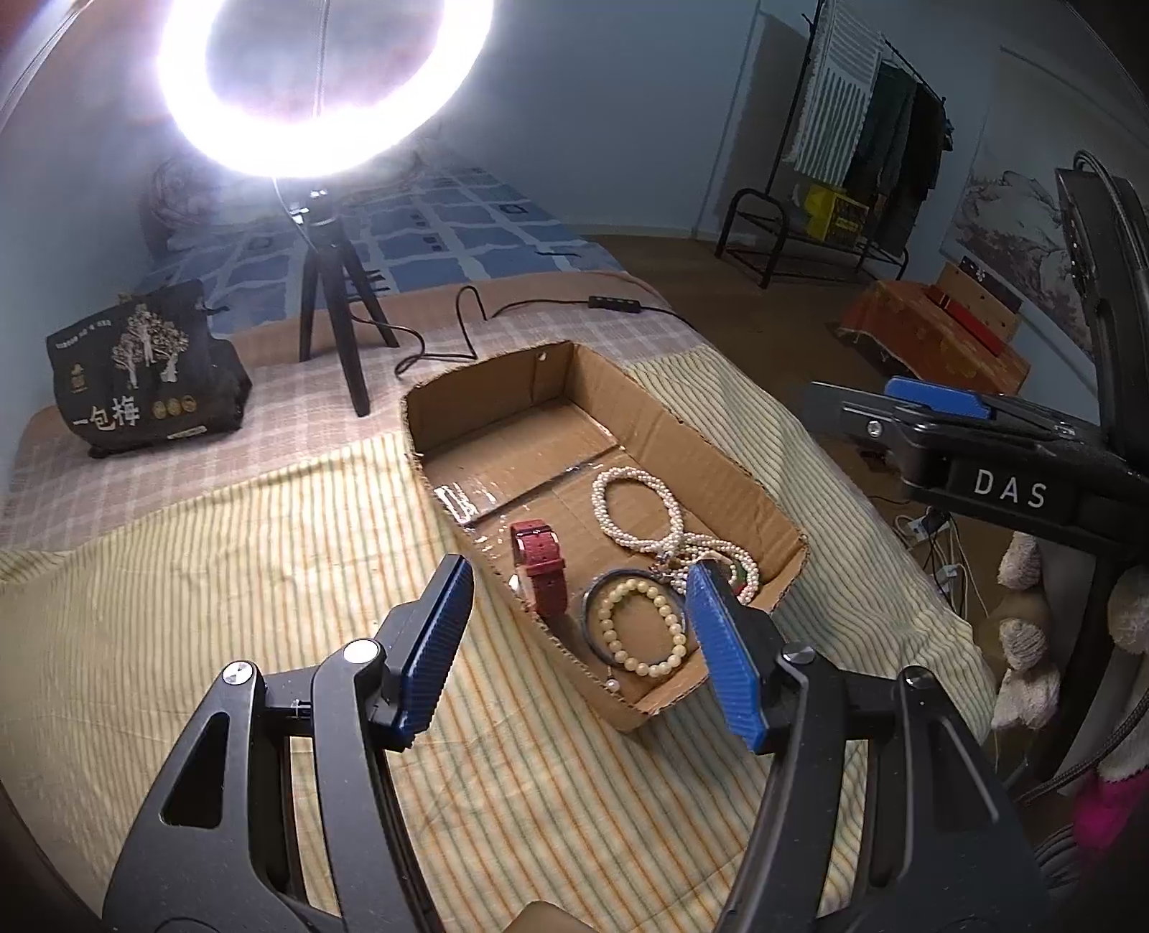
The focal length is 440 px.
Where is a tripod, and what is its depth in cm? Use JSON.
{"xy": [332, 254], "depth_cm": 30.7}
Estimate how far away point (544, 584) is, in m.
0.226
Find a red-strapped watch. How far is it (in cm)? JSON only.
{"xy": [536, 552], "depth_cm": 23.0}
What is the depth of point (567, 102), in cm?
129.3
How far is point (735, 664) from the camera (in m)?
0.075
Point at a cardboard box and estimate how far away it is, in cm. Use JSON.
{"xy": [512, 435], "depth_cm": 36.3}
